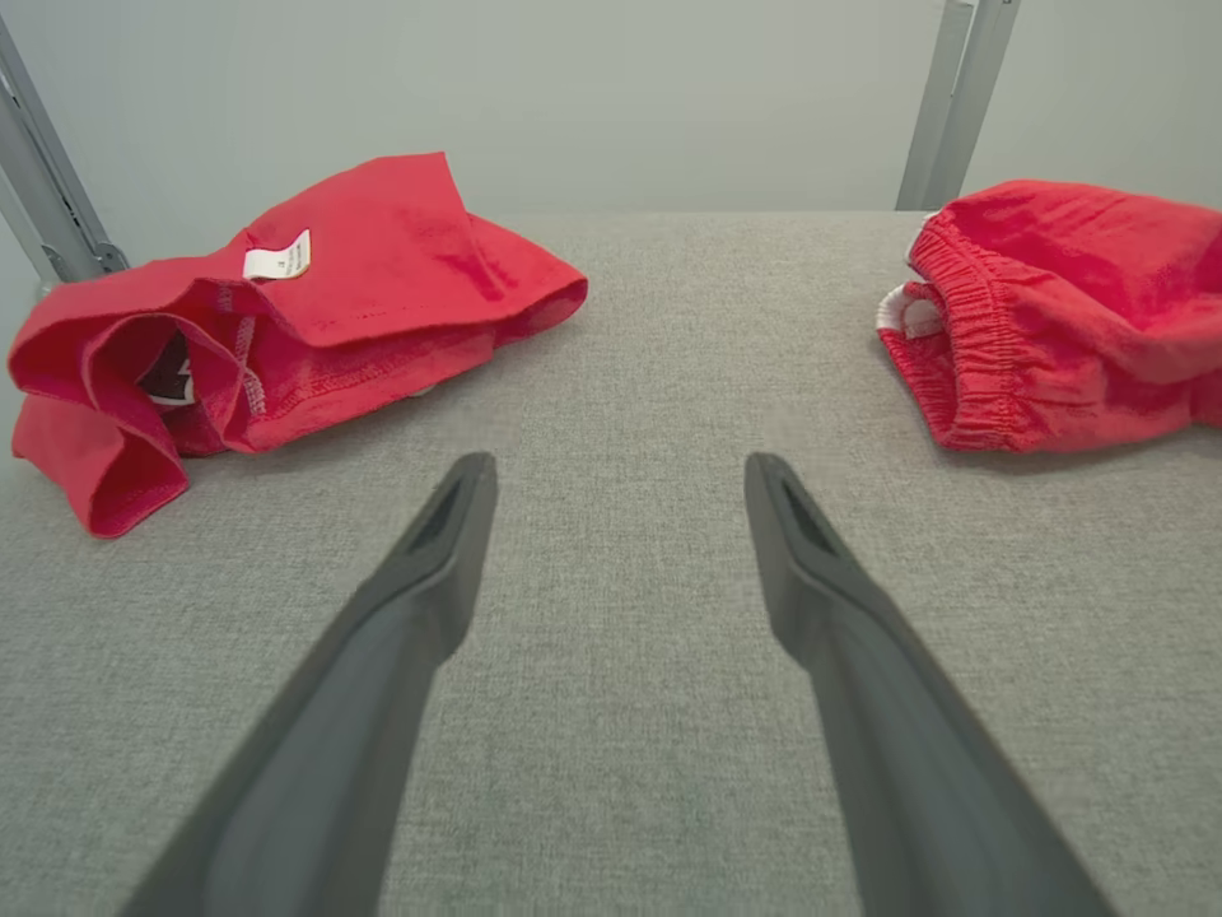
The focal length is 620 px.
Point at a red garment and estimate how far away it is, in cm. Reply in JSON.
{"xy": [428, 288], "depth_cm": 25.3}
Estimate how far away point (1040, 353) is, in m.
0.202
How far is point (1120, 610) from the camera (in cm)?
18.2
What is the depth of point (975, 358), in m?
0.210
